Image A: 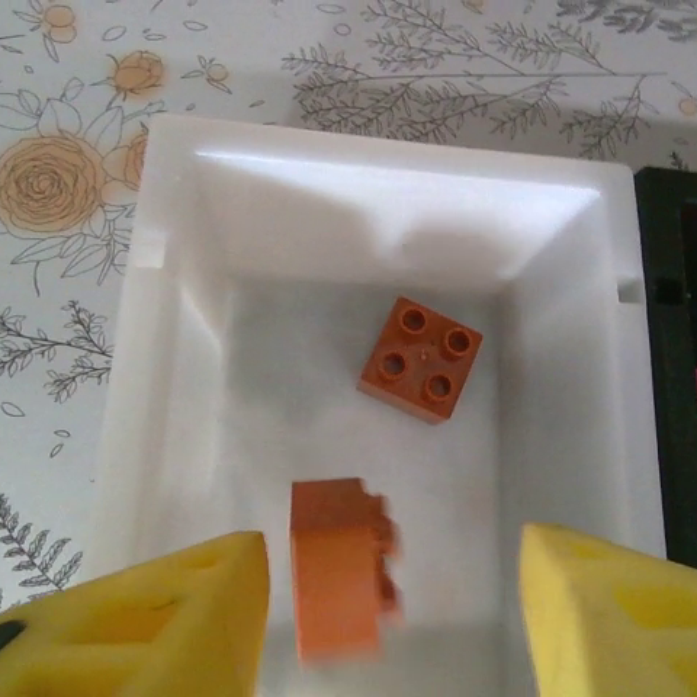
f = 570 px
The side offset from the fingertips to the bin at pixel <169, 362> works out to 0.049 m to the left.
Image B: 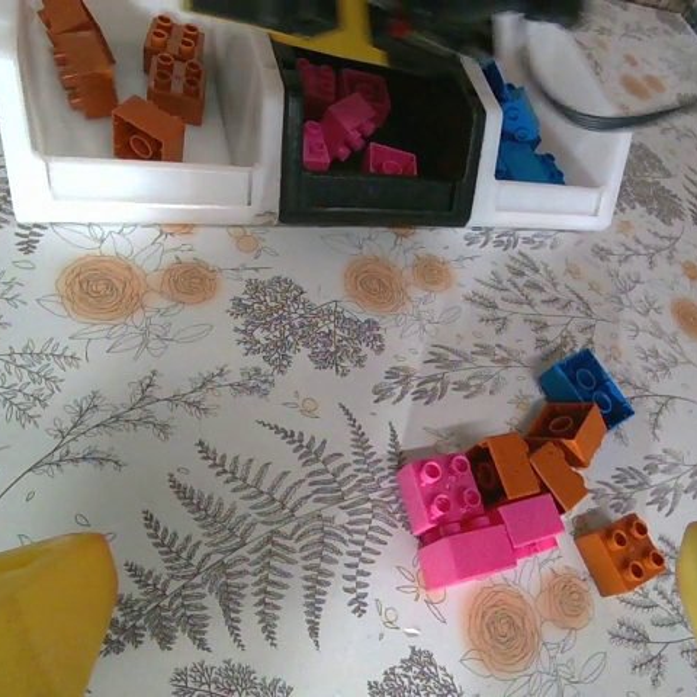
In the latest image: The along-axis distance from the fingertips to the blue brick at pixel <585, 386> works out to 0.218 m.
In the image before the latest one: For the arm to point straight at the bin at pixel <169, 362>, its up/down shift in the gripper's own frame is 0.015 m up.
